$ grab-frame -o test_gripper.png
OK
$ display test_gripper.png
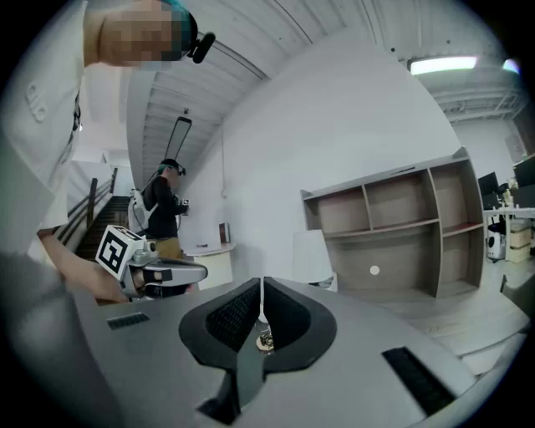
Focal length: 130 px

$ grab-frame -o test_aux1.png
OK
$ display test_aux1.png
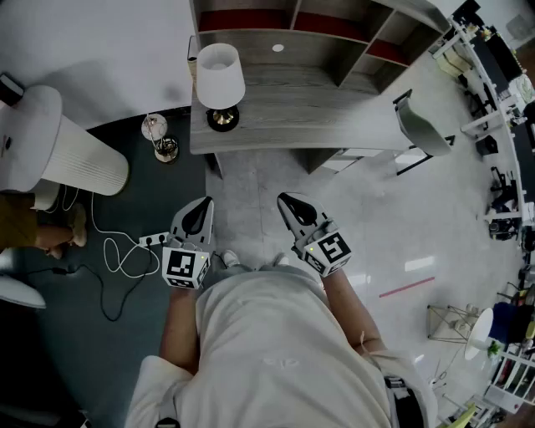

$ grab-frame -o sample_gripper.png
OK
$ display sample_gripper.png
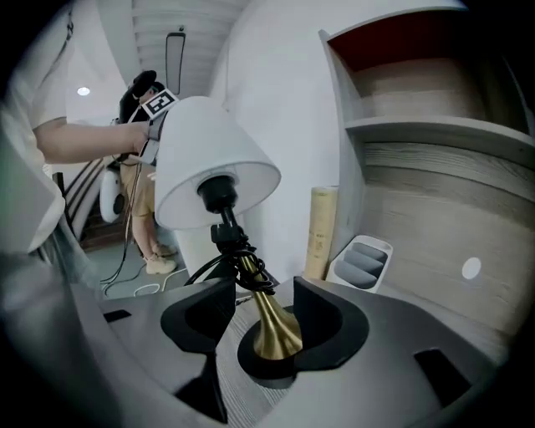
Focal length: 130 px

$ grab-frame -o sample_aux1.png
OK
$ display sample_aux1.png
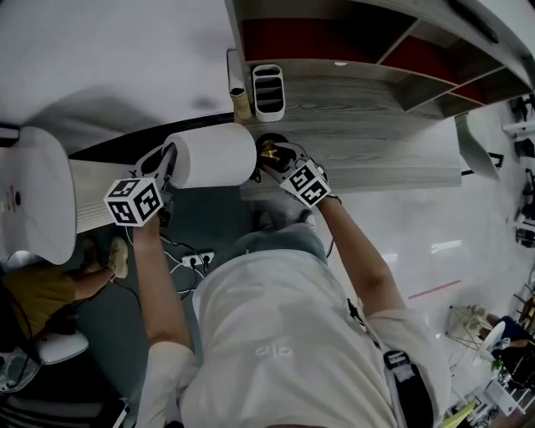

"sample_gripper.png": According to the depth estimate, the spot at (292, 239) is 0.54 metres from the camera.
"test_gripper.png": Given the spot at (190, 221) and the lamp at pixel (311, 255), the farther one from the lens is the spot at (190, 221).
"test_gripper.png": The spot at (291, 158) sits 0.91 metres from the camera.
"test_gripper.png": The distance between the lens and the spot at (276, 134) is 1.02 metres.
